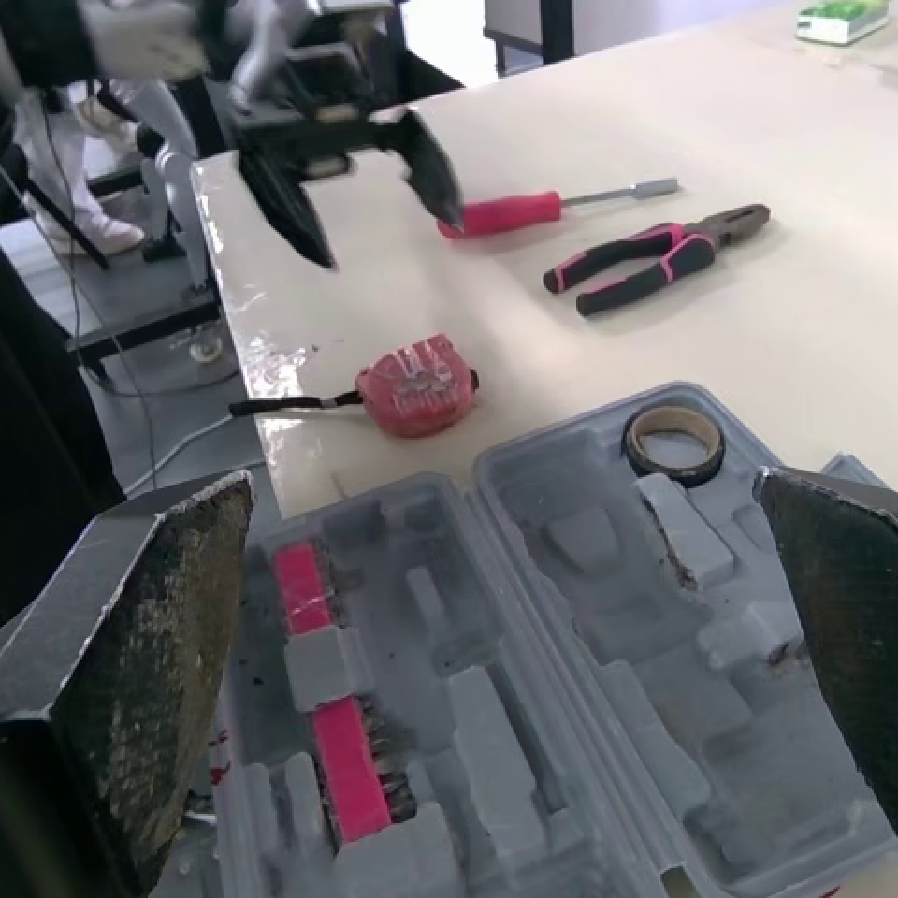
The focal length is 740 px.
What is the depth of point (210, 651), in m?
0.080
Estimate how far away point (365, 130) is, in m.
0.367
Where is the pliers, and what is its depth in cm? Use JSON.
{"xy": [689, 247], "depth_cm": 43.6}
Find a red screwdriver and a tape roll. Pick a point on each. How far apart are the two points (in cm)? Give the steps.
Red screwdriver: pixel (511, 214), depth ≈ 50.3 cm
Tape roll: pixel (665, 420), depth ≈ 33.8 cm
Difference in the image plane ≈ 15.8 cm
Depth difference = 50.3 - 33.8 = 16.5 cm
Total distance = sqrt(difference in the image plane^2 + depth difference^2) = sqrt(15.8^2 + 16.5^2) = 22.8 cm
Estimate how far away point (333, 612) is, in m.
0.289
